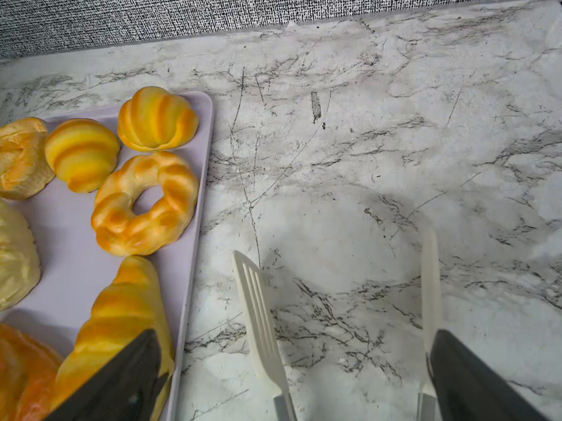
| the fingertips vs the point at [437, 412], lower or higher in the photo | higher |
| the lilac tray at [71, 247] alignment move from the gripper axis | left by 231 mm, down by 98 mm |
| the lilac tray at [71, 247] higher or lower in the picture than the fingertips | higher |
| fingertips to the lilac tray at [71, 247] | 304 mm |
